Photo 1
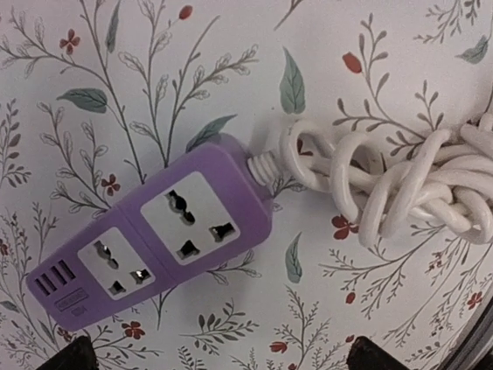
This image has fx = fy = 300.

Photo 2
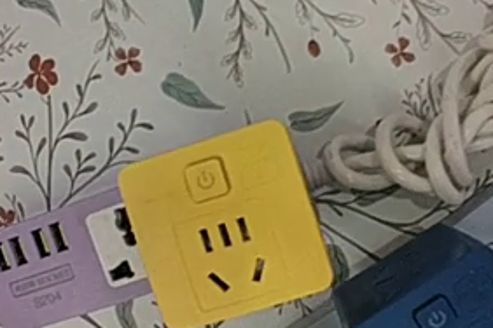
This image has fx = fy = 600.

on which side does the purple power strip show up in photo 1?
Left
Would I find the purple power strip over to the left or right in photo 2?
Left
